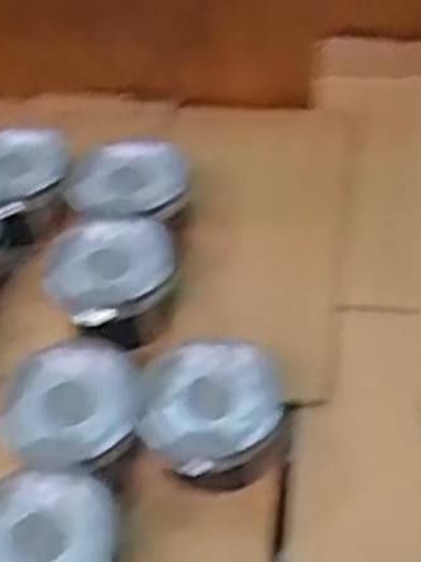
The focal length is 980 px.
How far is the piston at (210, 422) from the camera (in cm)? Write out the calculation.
Endpoints: (139, 417), (285, 417)
True span ≈ 9.7 cm
Apparent span = 285 - 139 = 146 px
Depth = focal length × true span / apparent span = 980 × 9.7 / 146 = 65.1 cm
